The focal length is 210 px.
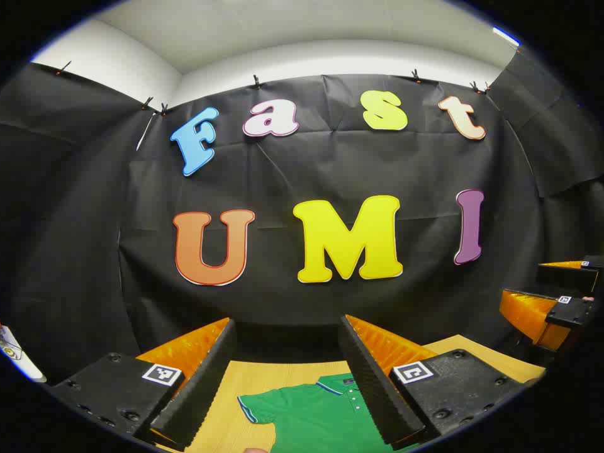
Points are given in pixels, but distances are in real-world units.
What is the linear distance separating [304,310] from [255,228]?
32.1 centimetres

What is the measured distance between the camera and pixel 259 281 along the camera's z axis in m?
0.571

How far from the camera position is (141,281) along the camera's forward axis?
547 mm

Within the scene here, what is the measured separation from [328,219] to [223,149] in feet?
1.481

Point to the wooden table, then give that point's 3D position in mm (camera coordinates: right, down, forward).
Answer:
(261, 378), at (-104, 477, 397)

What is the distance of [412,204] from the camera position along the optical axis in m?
0.593

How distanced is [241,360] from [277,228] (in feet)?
1.787

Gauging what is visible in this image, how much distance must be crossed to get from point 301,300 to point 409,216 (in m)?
0.453

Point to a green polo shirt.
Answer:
[317, 413]

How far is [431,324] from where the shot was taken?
1.873ft

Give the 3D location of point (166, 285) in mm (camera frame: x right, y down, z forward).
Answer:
(-467, 235, 555)

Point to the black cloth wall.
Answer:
(329, 189)

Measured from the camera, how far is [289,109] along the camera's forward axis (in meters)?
0.617

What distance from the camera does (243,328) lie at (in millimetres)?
551

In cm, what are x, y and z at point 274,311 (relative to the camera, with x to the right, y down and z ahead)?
(-8.3, 29.4, 56.3)

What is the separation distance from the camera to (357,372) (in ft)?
0.282

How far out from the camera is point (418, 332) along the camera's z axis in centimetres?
56.8
